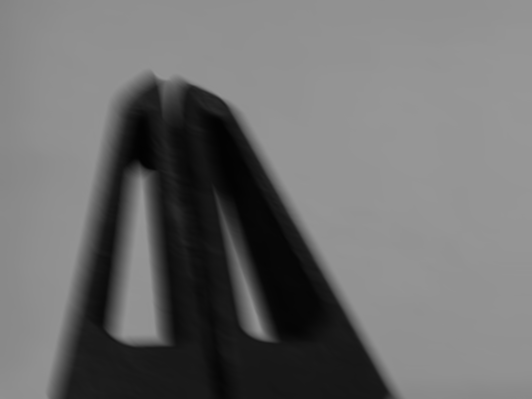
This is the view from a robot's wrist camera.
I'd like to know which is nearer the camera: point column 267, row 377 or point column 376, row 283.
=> point column 267, row 377
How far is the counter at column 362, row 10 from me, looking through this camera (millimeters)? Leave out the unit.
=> 368
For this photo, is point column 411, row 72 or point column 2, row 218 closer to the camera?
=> point column 2, row 218
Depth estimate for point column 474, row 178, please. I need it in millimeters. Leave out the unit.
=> 321
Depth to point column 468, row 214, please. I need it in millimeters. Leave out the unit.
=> 311
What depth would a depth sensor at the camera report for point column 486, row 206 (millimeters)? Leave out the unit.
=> 313
